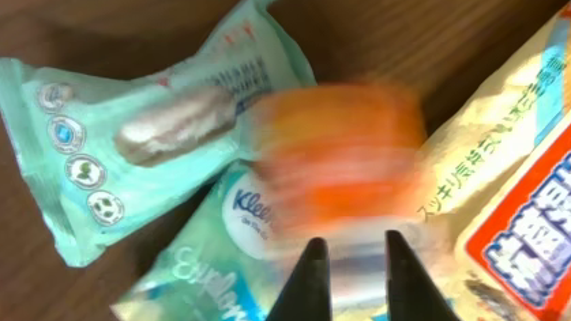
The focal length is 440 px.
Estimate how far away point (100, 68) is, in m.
0.20
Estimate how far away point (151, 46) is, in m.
0.20
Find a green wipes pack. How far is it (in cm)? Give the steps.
Position in the image: (123, 142)
Edges: (19, 168), (308, 66)
Span in pixels = √((308 - 19)² + (168 - 66)²) = 306 px
Actual span ≈ 11.8 cm
Distance from the camera = focal length × actual span / span in pixels = 440 × 11.8 / 306 = 17.0 cm
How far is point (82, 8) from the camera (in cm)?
20.2
